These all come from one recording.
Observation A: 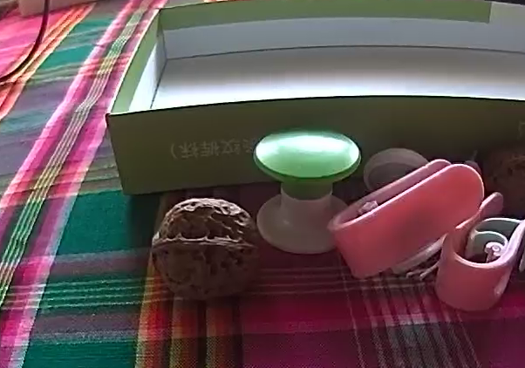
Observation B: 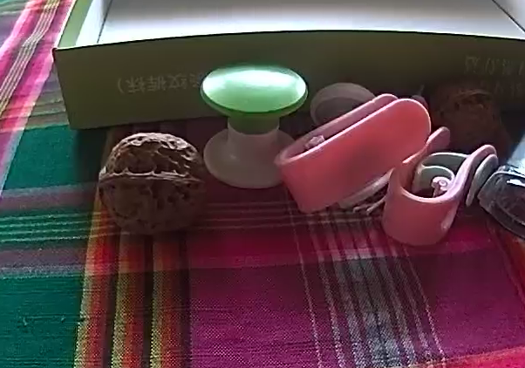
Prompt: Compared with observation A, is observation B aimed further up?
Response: no

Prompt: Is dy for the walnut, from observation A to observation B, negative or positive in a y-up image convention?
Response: positive

